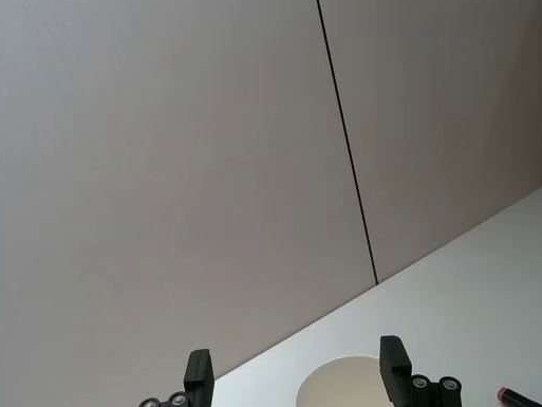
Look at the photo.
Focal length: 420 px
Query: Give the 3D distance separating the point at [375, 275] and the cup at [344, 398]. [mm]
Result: 401 mm
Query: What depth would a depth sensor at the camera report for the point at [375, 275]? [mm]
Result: 718 mm
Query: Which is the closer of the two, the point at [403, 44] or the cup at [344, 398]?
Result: the cup at [344, 398]
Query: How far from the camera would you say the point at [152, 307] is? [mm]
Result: 535 mm
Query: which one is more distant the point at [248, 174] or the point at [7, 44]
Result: the point at [248, 174]
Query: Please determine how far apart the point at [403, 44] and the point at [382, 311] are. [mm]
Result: 408 mm
